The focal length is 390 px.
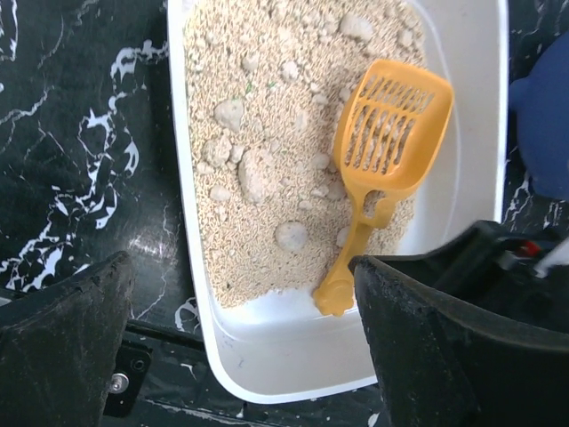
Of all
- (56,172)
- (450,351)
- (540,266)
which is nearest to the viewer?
(450,351)

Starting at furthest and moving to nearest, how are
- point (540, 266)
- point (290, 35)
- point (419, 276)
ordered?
point (290, 35), point (419, 276), point (540, 266)

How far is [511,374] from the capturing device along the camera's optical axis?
0.066 meters

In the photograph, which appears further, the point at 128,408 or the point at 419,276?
the point at 128,408

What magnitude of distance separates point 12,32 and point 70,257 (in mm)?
177

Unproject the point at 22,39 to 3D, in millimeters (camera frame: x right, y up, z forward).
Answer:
(-195, 130, 268)

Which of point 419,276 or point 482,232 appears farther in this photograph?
point 419,276

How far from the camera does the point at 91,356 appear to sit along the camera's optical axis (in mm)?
107

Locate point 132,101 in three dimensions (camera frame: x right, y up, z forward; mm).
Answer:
(-125, 91, 304)

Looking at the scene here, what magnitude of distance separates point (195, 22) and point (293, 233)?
193 mm

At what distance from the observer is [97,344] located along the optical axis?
4.38 inches

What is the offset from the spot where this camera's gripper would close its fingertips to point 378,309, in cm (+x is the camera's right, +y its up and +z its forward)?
(4.7, -1.2, -2.0)

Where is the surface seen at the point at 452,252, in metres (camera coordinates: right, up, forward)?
(0.098, -0.023, 0.237)

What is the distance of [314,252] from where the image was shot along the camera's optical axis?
1.250 feet

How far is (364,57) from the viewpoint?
1.165 feet

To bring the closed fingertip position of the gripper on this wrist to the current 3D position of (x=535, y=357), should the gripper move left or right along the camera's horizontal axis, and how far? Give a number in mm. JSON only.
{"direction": "right", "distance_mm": 54}

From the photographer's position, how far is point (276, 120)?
0.329 m

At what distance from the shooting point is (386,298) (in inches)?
4.79

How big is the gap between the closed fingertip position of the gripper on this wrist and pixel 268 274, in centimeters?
22.4

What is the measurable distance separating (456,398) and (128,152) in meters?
0.295

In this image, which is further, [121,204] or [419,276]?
[121,204]

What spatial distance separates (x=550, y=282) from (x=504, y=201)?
0.281 meters

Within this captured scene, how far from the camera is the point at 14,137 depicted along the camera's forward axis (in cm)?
27.6

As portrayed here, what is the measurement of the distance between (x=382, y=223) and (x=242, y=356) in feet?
0.585

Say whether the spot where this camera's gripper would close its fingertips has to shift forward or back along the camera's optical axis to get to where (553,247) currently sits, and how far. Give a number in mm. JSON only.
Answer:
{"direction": "forward", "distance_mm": 77}

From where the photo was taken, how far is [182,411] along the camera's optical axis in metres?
0.366

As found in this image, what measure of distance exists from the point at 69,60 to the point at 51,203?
11.3cm
